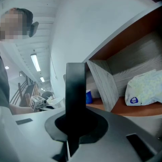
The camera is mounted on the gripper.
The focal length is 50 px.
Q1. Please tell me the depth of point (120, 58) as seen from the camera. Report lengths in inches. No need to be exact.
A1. About 7 inches from the camera.

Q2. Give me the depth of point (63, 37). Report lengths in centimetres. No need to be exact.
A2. Its depth is about 54 centimetres.

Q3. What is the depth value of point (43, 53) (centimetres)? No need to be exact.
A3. I'd estimate 177 centimetres.

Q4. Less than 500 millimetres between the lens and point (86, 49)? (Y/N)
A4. Y

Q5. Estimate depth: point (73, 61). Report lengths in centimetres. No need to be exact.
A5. Its depth is about 50 centimetres.

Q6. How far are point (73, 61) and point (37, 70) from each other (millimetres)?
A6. Around 2685 millimetres, point to point.

